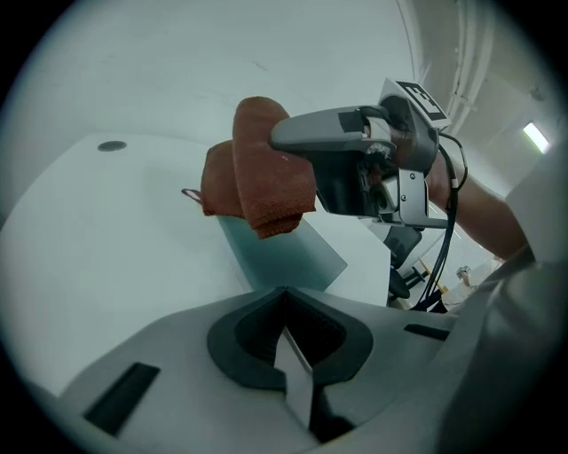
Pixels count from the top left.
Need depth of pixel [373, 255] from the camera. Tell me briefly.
It's about 37.8 centimeters away.
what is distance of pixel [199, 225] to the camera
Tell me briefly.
Pixel [199, 225] sits about 15.5 centimeters away.
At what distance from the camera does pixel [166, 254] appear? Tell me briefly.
I'd say 10.8 centimeters.
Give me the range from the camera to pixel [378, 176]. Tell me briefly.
Looks like 13.2 centimeters.
